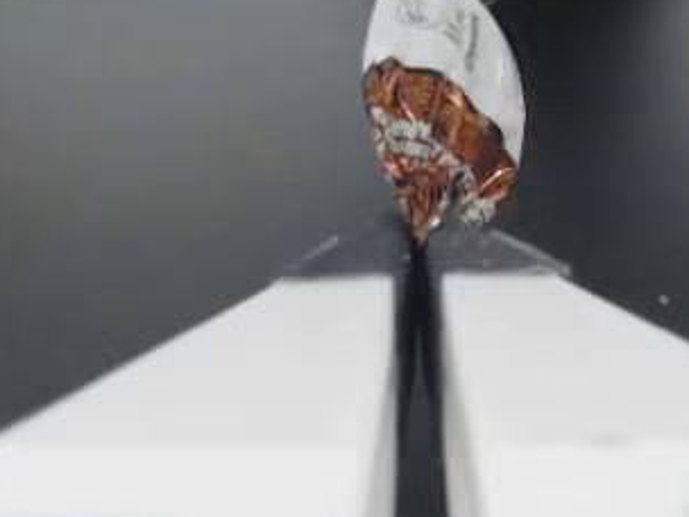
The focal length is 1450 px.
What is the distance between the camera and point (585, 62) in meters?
0.506

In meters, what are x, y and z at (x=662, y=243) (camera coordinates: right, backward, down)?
(0.097, -0.437, -0.004)

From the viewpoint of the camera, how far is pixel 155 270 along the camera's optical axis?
18.32 inches

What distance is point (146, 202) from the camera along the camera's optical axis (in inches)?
19.30

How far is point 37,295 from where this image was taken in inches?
18.37

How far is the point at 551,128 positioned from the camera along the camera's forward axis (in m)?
0.484

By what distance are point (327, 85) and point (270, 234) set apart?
0.252 feet

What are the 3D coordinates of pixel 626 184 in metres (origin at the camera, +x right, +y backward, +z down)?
(0.090, -0.457, -0.023)

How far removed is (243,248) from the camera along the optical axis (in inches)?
18.33

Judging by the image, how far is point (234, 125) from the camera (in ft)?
1.680

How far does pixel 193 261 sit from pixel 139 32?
13.6cm

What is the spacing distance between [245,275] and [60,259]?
6.5 centimetres

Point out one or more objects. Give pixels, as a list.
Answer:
- candy [443,96]

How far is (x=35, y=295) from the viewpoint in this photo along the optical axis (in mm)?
467

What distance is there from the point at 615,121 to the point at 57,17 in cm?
23.4
